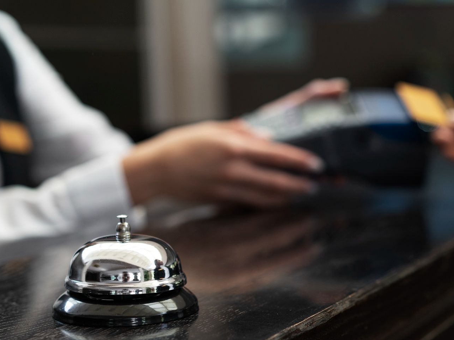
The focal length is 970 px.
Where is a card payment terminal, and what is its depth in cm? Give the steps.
Pixel: (362, 132)
Opposite edges: (245, 118), (446, 120)
Size in the image = √((446 − 245)² + (120 − 118)²) = 201 px
Physical size ≈ 17.6 cm
Distance = focal length × physical size ÷ size in the image = 970 × 17.6 ÷ 201 = 84.9 cm
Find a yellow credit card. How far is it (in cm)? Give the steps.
Pixel: (423, 104)
Opposite edges: (396, 84), (447, 122)
Size in the image = √((447 − 396)² + (122 − 84)²) = 64 px
Physical size ≈ 5.7 cm
Distance = focal length × physical size ÷ size in the image = 970 × 5.7 ÷ 64 = 86.4 cm
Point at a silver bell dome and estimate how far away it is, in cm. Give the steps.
Pixel: (124, 282)
Opposite edges: (65, 286), (185, 278)
Size in the image = √((185 − 65)² + (286 − 278)²) = 120 px
Physical size ≈ 6.5 cm
Distance = focal length × physical size ÷ size in the image = 970 × 6.5 ÷ 120 = 52.5 cm
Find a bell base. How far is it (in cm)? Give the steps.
Pixel: (123, 312)
Opposite edges: (53, 312), (197, 307)
Size in the image = √((197 − 53)² + (312 − 307)²) = 144 px
Physical size ≈ 7.8 cm
Distance = focal length × physical size ÷ size in the image = 970 × 7.8 ÷ 144 = 52.5 cm
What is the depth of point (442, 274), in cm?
64.4
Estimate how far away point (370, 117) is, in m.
0.84
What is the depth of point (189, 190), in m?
0.82
